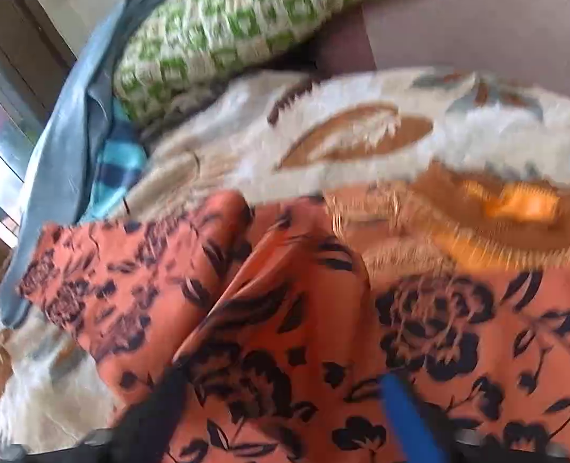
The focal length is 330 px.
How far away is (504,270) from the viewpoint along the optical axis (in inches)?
6.49

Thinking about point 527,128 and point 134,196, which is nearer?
point 527,128

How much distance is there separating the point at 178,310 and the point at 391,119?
284 millimetres

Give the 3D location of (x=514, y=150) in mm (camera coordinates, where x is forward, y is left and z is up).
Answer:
(242, -209, 84)

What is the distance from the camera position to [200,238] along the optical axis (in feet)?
0.73

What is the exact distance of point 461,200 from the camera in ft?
0.67

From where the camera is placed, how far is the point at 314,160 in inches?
12.39

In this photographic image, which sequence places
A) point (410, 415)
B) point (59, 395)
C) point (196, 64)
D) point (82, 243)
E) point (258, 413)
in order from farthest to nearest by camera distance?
point (196, 64) → point (82, 243) → point (59, 395) → point (258, 413) → point (410, 415)

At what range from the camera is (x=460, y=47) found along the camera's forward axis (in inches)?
13.08

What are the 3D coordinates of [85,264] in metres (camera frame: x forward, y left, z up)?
(0.323, 0.226, -0.030)

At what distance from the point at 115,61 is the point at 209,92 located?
180 millimetres

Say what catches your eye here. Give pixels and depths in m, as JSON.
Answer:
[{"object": "garment", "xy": [488, 360], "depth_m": 0.134}]

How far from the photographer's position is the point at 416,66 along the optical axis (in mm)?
377

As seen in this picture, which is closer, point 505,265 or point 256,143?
point 505,265

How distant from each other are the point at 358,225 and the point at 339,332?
0.275 feet

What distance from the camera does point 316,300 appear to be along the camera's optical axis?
16.8 centimetres

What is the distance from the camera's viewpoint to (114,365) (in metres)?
0.16

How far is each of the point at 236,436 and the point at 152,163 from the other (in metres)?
0.35
